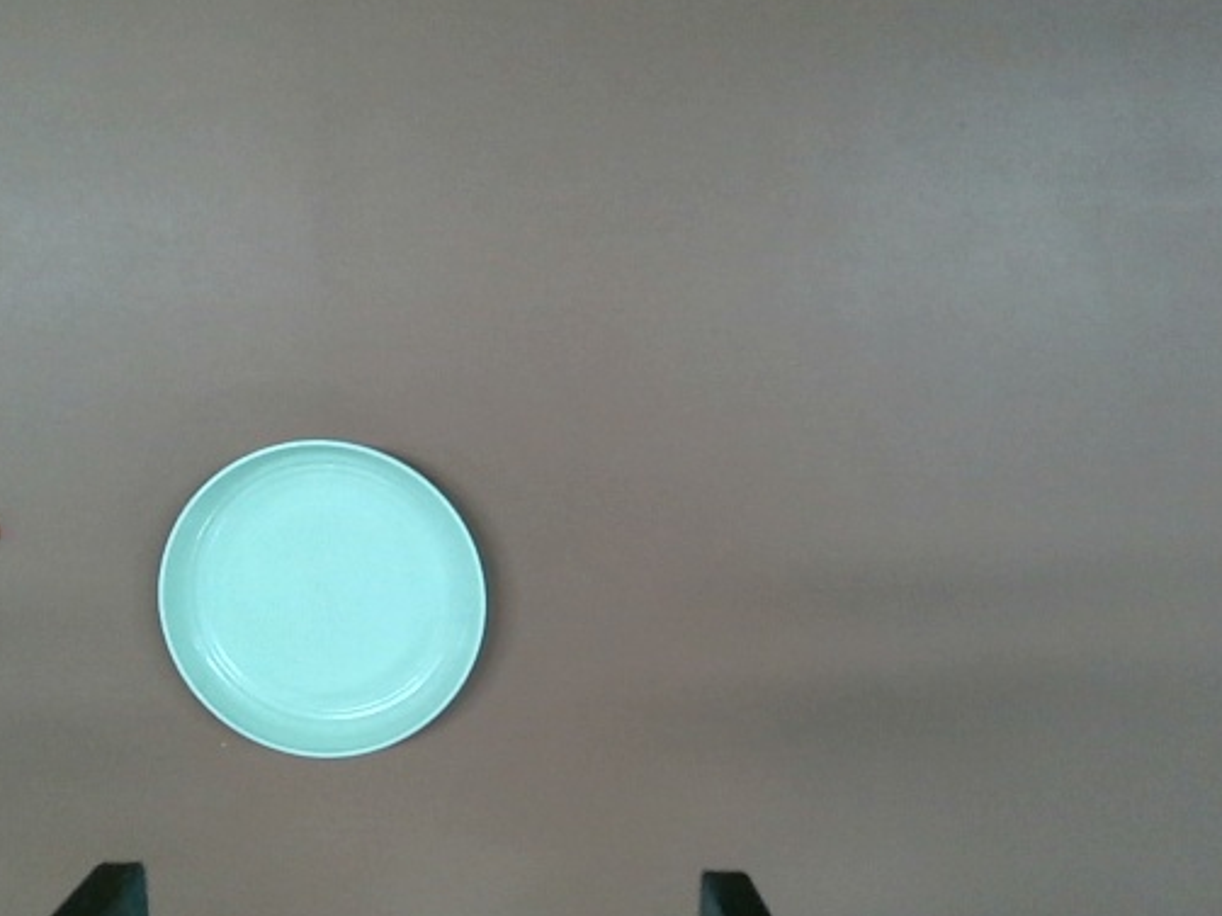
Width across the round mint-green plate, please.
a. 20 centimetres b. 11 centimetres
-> a
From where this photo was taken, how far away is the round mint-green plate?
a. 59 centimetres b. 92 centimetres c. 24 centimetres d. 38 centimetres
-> a
